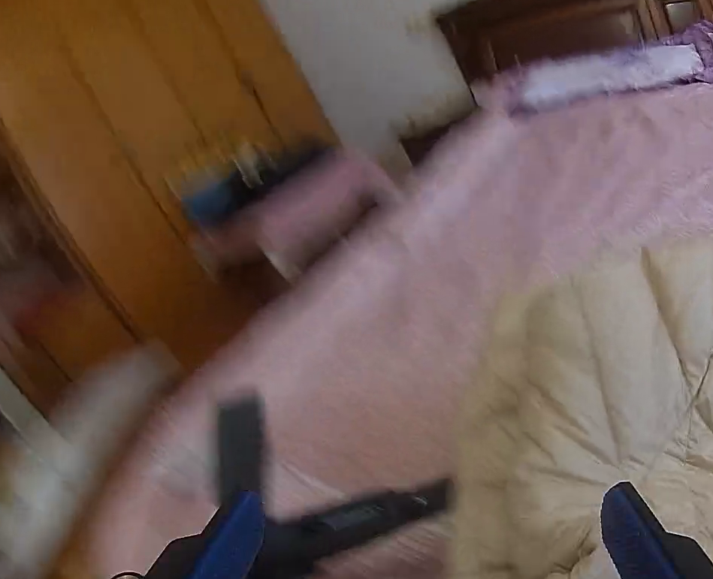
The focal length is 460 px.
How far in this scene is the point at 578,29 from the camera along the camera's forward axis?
1507 mm

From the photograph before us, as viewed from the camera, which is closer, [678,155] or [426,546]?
[426,546]

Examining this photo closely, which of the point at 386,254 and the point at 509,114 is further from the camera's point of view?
the point at 509,114

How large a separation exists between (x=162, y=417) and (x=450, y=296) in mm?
561

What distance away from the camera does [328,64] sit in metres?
2.394

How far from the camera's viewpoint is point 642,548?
78mm

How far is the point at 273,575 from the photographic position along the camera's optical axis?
180 millimetres

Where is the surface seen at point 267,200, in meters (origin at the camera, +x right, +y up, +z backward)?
(-0.353, 0.351, -1.785)

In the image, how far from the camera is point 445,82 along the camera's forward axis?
2106 millimetres

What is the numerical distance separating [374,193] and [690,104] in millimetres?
1311

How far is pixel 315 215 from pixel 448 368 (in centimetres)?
134.9

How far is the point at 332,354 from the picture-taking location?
663 millimetres

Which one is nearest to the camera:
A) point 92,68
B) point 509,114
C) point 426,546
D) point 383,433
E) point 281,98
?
point 426,546

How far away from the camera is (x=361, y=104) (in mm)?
2454

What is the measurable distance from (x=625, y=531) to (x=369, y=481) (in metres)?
0.346

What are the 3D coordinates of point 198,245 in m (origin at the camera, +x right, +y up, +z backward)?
(-0.705, 0.210, -1.996)

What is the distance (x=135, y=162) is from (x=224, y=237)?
546 mm

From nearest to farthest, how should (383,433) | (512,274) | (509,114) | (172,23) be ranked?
1. (383,433)
2. (512,274)
3. (509,114)
4. (172,23)

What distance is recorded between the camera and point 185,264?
1946 millimetres

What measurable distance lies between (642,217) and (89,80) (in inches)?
81.77

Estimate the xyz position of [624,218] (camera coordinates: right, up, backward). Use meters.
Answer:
(0.367, 0.114, -0.570)

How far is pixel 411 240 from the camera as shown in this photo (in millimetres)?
881

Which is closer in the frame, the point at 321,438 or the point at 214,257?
the point at 321,438
